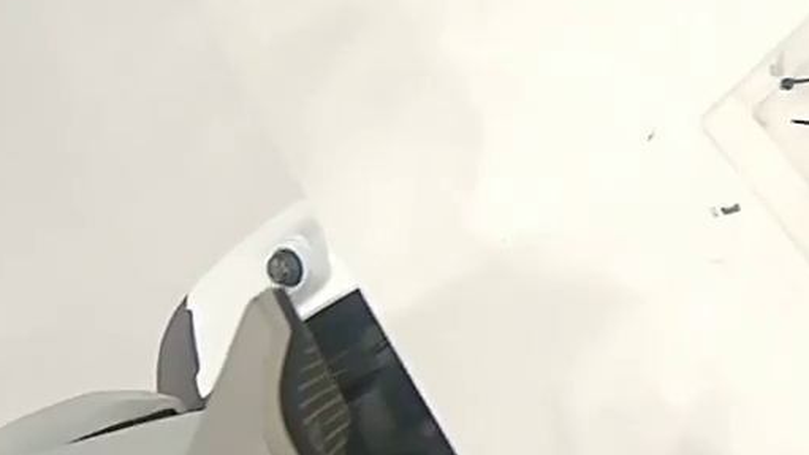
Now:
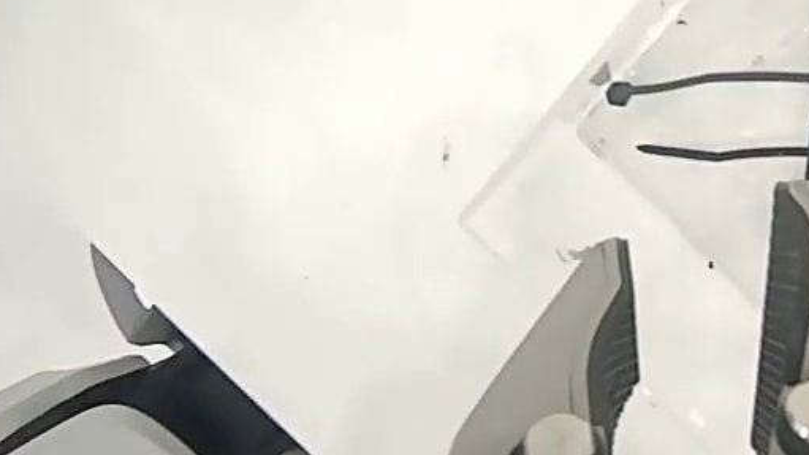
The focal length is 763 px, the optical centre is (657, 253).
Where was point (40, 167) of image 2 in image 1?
[301, 148]
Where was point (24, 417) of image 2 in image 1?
[136, 411]
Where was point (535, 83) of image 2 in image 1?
[729, 78]
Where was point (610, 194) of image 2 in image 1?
[766, 154]
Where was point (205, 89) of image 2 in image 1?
[480, 84]
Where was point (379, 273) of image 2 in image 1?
[569, 226]
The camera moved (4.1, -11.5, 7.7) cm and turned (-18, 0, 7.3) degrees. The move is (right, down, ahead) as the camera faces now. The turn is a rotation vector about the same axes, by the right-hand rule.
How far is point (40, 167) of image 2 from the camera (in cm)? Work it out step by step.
Same point in image 1: (301, 148)
Lens distortion: too large to triangulate
Depth by eye ~ 28.0 cm
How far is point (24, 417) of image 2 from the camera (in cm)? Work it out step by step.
Same point in image 1: (136, 411)
Lens distortion: too large to triangulate
Depth by eye ~ 45.6 cm
